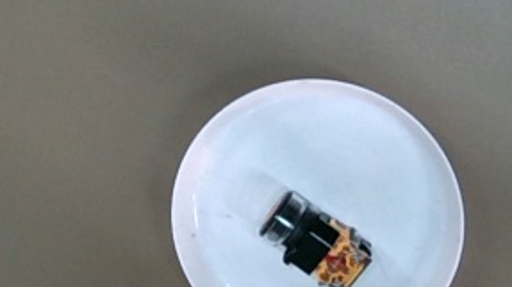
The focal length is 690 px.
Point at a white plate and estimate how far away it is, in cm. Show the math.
Pixel: (329, 141)
Edge pixels: (172, 220), (462, 220)
Apparent size = 462 − 172 = 290 px
True size ≈ 18.5 cm
Depth = focal length × true size / apparent size = 690 × 18.5 / 290 = 44.0 cm
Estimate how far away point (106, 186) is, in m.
0.476
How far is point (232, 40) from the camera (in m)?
0.443
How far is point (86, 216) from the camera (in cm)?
48.2
